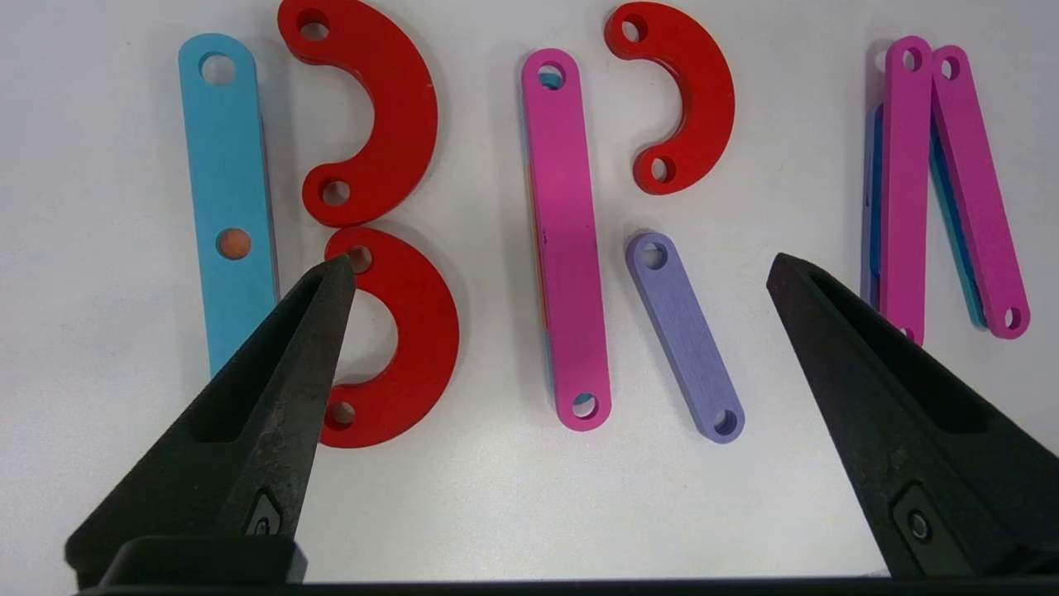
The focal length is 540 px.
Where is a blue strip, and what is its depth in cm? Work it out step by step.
Location: (222, 114)
Endpoints: (193, 205), (268, 198)
Apparent size = √((268 − 193)² + (205 − 198)²) = 75 px
Actual size ≈ 2.1 cm
Distance from the camera = focal length × actual size ÷ apparent size = 540 × 2.1 ÷ 75 = 15.1 cm
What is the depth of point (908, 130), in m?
0.215
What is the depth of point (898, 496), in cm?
8.1
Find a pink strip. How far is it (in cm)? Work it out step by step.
Location: (567, 253)
Endpoints: (548, 49), (585, 429)
Apparent size = √((585 − 548)² + (429 − 49)²) = 382 px
Actual size ≈ 13.3 cm
Distance from the camera = focal length × actual size ÷ apparent size = 540 × 13.3 ÷ 382 = 18.8 cm
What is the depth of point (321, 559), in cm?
18.0
